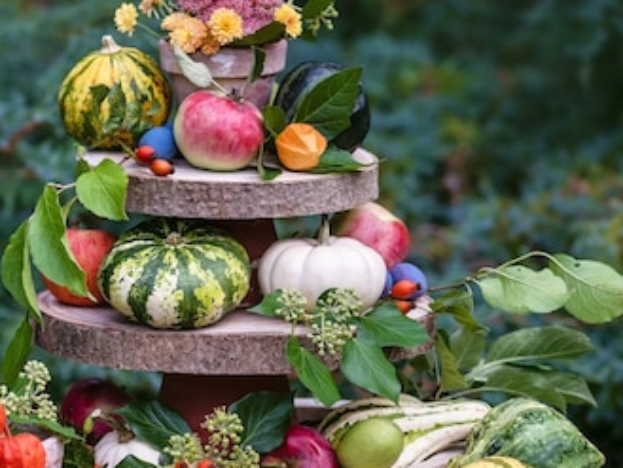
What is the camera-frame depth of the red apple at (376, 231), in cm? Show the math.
Edges: (339, 216), (406, 259)
Physical span across the line of sight ≈ 12.5 cm
Span in pixels = √((406 − 339)² + (259 − 216)²) = 80 px
Focal length ≈ 1800 px
Depth = focal length × physical span ÷ span in pixels = 1800 × 12.5 ÷ 80 = 281.2 cm
